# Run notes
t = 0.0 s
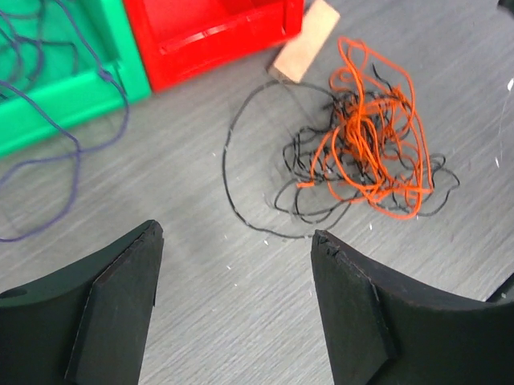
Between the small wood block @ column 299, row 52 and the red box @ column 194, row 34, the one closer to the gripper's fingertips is the red box.
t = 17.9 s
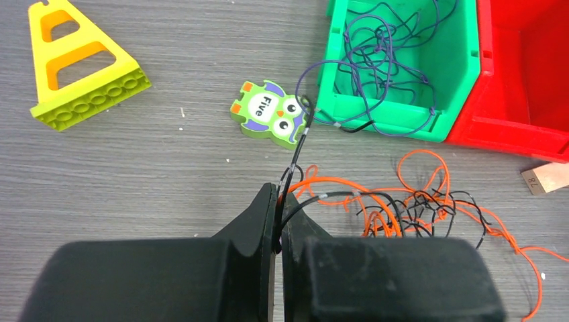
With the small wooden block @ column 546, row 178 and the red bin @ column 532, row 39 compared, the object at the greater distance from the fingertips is the red bin.
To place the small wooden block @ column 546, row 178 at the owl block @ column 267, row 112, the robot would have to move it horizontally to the left in the image.
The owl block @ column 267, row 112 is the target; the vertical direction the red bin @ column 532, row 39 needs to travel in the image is down.
